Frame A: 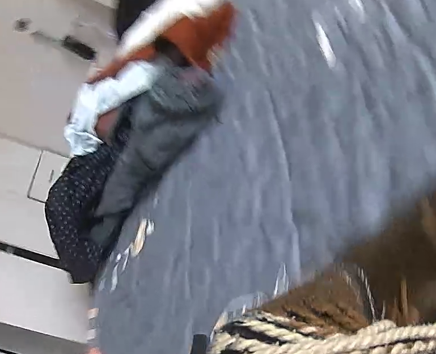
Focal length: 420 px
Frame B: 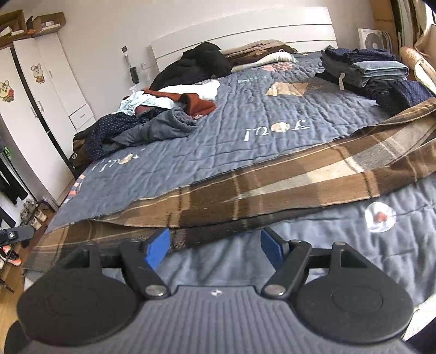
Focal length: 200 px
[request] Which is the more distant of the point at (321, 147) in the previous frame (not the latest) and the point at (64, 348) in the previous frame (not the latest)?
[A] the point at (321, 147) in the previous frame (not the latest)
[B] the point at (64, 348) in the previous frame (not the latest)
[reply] B
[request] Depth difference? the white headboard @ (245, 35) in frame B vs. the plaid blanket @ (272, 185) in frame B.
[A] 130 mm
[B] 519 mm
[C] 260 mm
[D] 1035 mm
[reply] D
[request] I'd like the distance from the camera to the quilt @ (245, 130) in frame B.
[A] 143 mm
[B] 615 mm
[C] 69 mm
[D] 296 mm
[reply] B
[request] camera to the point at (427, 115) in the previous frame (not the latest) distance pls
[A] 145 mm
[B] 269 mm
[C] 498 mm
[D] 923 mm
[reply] B
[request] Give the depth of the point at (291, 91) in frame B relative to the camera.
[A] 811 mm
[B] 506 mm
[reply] A
